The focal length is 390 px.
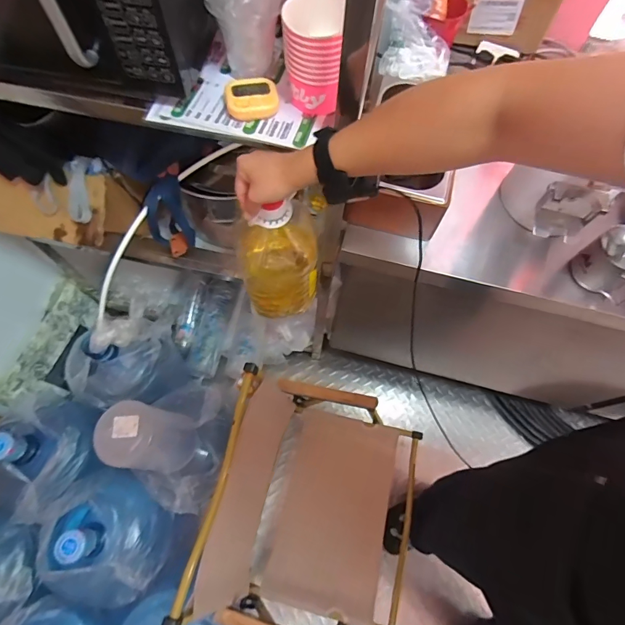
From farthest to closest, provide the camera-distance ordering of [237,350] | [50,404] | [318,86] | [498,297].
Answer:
[237,350] → [50,404] → [498,297] → [318,86]

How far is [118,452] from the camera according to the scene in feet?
2.449

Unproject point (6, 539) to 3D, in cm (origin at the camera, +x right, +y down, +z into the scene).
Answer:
(-66.5, 49.4, 85.5)

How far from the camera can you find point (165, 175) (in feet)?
2.436

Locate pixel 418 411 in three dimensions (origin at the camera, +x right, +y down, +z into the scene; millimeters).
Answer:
(365, 340, 1352)

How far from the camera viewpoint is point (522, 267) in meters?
0.705

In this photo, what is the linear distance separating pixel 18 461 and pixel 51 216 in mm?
563

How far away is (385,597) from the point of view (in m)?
1.146

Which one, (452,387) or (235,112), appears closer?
(235,112)

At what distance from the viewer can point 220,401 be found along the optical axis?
3.292 feet

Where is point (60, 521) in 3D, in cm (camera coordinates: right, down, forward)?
(-52.7, 43.7, 82.2)

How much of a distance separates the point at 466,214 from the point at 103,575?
1.056 metres

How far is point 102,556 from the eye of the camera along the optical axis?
0.811m

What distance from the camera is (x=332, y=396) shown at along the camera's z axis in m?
0.989

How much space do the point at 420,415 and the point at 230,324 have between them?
0.713 meters

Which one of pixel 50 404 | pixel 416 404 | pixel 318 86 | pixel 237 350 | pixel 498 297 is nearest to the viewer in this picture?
pixel 318 86

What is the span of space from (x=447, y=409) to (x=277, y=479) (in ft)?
2.014

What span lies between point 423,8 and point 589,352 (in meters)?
0.843

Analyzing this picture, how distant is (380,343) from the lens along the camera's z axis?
126.4 cm

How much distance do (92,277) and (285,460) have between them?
87.5 centimetres

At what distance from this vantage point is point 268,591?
3.111ft

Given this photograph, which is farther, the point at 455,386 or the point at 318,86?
the point at 455,386

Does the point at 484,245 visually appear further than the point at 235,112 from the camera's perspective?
Yes
